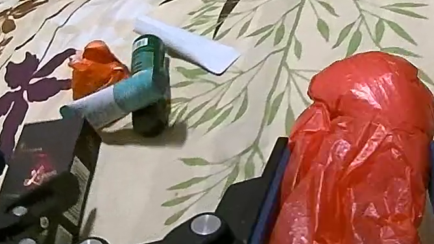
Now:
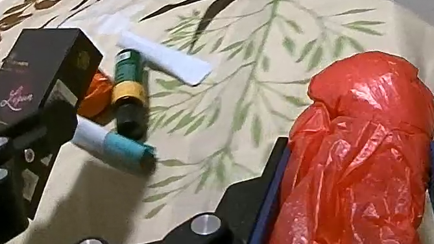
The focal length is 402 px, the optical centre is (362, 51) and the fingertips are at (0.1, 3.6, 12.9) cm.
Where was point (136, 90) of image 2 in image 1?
[155, 80]
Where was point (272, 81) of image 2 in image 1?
[305, 69]
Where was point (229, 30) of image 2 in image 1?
[257, 13]
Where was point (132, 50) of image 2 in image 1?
[151, 36]
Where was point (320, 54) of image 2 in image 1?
[359, 39]
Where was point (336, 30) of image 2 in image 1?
[375, 13]
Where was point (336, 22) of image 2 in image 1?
[374, 4]
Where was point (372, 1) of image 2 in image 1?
out of view
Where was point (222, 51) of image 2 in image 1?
[249, 36]
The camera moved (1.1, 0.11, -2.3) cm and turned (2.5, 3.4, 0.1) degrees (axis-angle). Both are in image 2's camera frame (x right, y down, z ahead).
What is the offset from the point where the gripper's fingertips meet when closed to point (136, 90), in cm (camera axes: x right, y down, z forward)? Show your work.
In image 1: (155, 80)
Lens distortion: too large to triangulate
Estimated depth: about 22.4 cm
Right of the camera: about -14.3 cm
Down from the camera: about 2.5 cm
From the fingertips = (right, down, depth) - fingertips = (-14.3, 2.5, 22.4) - (0.1, 3.6, 12.9) = (-14.4, -1.1, 9.5) cm
If I closed now, would that point be between the fingertips? no
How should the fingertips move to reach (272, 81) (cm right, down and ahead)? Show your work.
In image 1: (305, 69)
Lens distortion: small
Corrected for the turn = (305, 69) rotated by (-2.5, -3.4, -0.1) degrees = (280, 87)
Disparity in x = 280 - 272 = 8 px, too small to triangulate
Estimated depth: about 24.6 cm
Right of the camera: about -5.7 cm
Down from the camera: about 1.9 cm
From the fingertips = (right, down, depth) - fingertips = (-5.7, 1.9, 24.6) - (0.1, 3.6, 12.9) = (-5.8, -1.7, 11.7) cm
If I closed now, would that point be between the fingertips? no
